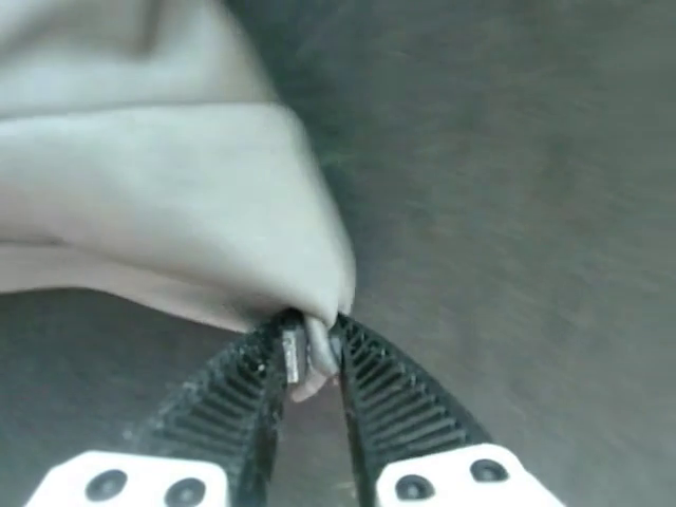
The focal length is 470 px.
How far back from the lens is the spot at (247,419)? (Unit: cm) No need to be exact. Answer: Approx. 9 cm
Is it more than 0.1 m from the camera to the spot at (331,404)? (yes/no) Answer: Yes
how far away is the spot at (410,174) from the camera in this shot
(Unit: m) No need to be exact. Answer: Approx. 0.13 m
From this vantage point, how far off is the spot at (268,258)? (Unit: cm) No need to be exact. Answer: Approx. 12 cm
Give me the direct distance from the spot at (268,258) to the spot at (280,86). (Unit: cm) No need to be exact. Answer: Approx. 5 cm
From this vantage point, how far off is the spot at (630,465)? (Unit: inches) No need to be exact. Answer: Approx. 6 in
